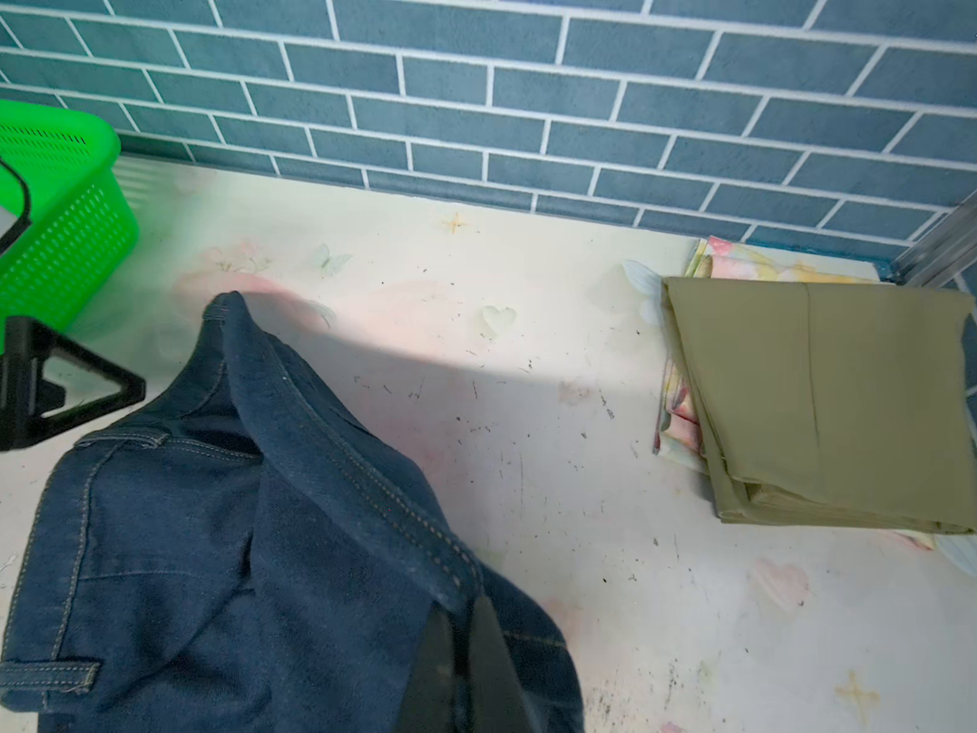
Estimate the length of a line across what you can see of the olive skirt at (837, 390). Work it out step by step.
Actual span ≈ 19.1 cm
Edge pixels: (833, 526), (841, 284)
Span in pixels = √((841 − 833)² + (526 − 284)²) = 242 px
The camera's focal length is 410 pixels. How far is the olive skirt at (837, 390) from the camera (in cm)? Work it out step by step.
Depth = focal length × actual span ÷ span in pixels = 410 × 19.1 ÷ 242 = 32.4 cm
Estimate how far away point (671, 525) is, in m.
0.32
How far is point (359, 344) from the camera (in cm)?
39.8
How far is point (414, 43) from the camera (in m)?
0.40
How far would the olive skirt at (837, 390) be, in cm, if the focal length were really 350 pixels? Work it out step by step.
Depth = focal length × actual span ÷ span in pixels = 350 × 19.1 ÷ 242 = 27.6 cm
